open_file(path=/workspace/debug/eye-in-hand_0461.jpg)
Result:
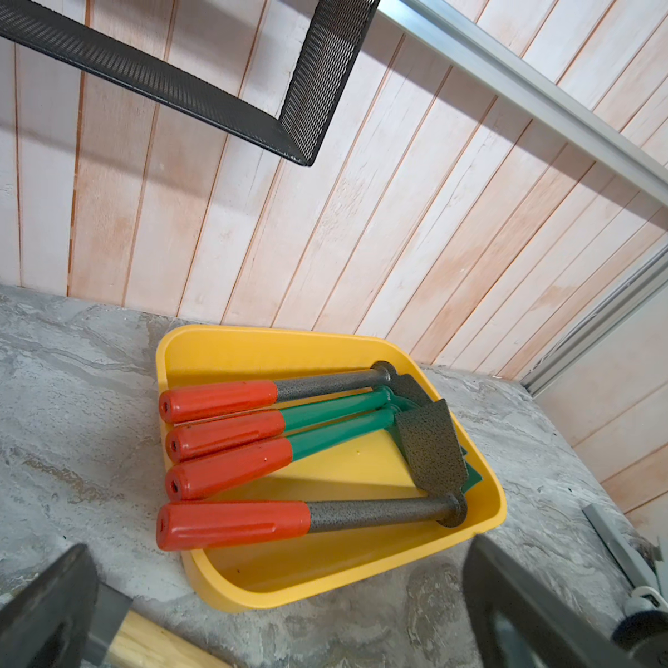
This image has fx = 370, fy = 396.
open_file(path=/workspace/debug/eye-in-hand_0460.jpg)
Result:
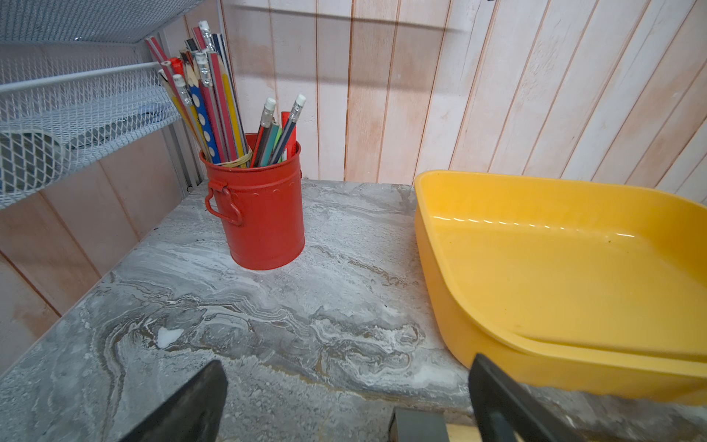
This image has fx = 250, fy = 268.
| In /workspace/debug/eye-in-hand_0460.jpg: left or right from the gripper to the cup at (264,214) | Left |
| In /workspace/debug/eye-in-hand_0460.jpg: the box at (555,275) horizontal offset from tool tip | 0.242 m to the right |
